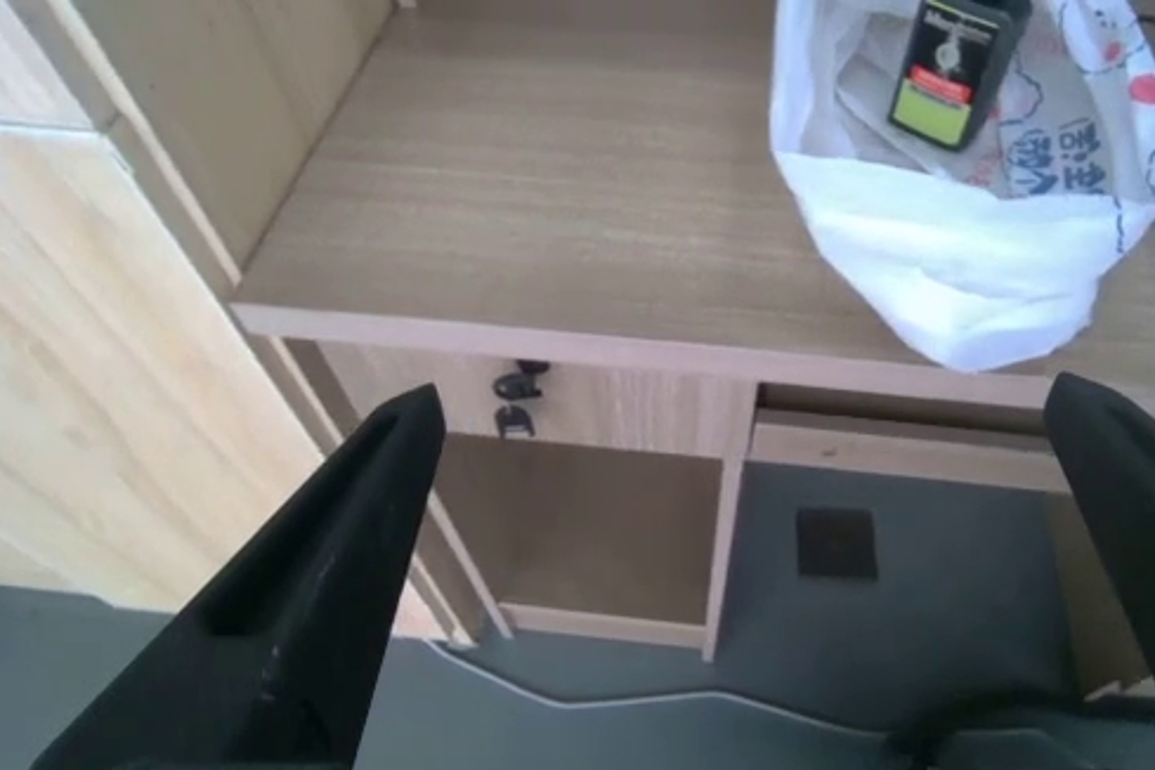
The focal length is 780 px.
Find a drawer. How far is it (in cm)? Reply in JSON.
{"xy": [608, 409], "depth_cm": 53.6}
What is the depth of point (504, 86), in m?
0.579
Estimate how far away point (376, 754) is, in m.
1.016
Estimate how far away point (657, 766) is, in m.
1.000
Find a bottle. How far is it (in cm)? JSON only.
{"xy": [964, 36], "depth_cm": 48.2}
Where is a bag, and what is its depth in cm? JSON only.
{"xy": [976, 237], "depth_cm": 40.2}
